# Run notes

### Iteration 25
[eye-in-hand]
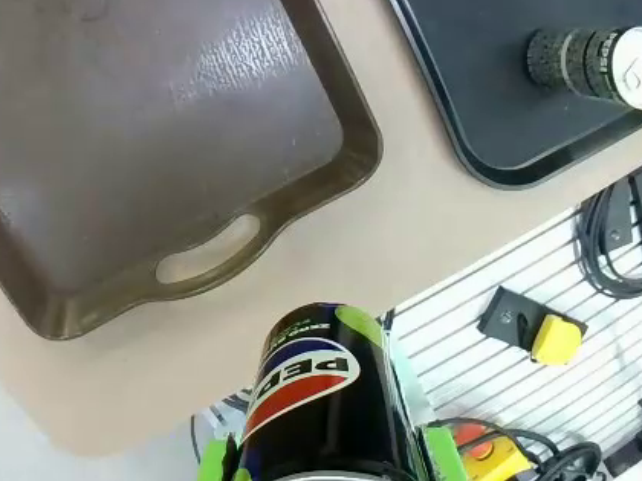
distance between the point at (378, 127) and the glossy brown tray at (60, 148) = 22 cm
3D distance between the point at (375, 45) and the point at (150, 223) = 20 cm

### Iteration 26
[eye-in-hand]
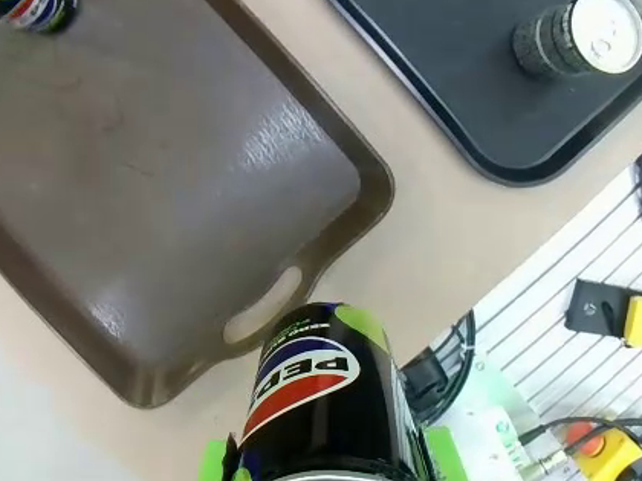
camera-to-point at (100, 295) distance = 44 cm
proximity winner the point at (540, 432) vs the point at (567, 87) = The point at (567, 87)
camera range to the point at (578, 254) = 59 cm

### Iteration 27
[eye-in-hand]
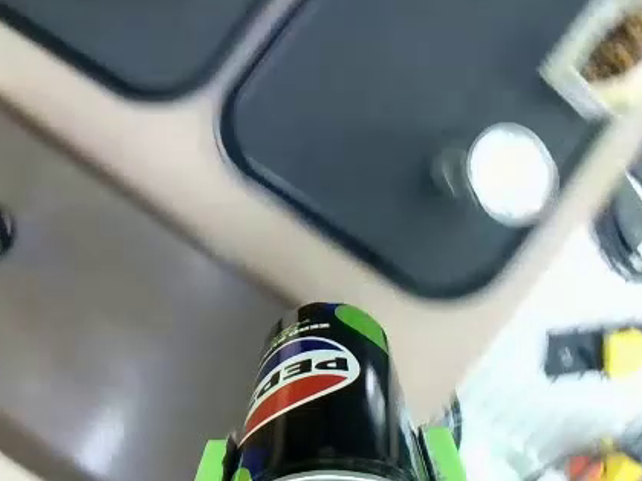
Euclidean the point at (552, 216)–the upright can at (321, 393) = 35 cm
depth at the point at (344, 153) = 42 cm
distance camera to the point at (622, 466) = 60 cm
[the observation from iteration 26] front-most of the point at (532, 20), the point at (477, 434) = The point at (532, 20)

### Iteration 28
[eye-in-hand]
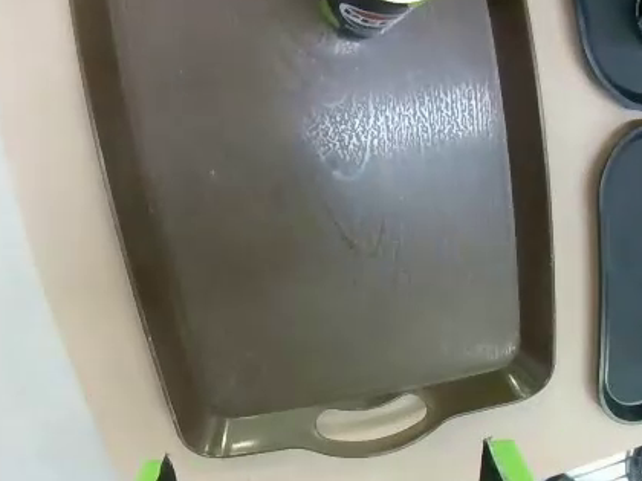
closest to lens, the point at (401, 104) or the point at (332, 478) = The point at (401, 104)
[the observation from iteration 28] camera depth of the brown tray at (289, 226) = 37 cm
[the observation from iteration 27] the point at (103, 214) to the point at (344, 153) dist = 19 cm
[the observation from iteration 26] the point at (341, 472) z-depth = 11 cm
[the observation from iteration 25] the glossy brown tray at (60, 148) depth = 36 cm
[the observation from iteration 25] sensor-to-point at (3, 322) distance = 39 cm
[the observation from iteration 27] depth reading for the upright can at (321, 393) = 15 cm
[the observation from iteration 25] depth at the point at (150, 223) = 38 cm
